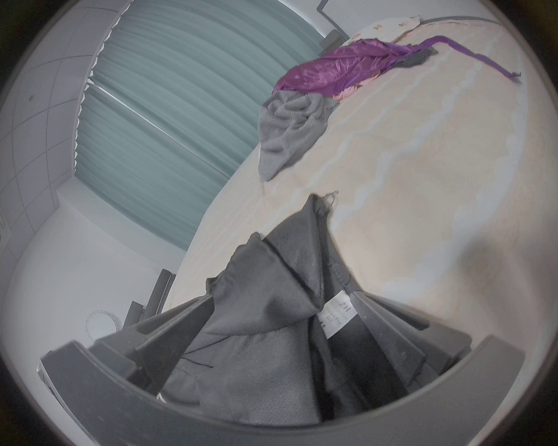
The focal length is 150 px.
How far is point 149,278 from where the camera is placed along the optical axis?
5.621ft

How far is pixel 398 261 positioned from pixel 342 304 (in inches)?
1.70

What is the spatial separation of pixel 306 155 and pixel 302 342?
0.825 feet

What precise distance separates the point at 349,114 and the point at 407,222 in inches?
9.01

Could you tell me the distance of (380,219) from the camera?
9.2 cm

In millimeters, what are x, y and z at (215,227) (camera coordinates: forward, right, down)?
(502, -221, 16)

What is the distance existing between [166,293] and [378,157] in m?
2.564

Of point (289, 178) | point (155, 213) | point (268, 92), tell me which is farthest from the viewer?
point (155, 213)

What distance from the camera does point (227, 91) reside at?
1050mm

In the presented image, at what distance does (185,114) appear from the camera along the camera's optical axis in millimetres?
1125

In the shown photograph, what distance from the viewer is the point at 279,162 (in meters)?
0.271

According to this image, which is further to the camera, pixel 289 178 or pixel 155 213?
pixel 155 213

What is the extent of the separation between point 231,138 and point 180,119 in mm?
575

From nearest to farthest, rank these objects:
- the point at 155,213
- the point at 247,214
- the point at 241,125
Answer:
the point at 247,214 < the point at 241,125 < the point at 155,213

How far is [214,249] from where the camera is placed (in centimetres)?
36.1

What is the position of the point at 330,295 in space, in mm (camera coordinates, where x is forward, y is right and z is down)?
(92, 35, 49)

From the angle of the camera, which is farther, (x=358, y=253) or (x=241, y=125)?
(x=241, y=125)

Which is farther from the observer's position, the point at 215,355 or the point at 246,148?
the point at 246,148

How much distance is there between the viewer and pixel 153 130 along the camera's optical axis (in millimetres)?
1155

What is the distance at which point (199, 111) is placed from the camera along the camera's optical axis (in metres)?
1.132

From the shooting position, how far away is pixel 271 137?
0.919 feet

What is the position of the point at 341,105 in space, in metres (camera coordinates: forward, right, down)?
(0.259, 0.135, -0.253)

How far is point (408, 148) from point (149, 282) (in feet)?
8.931
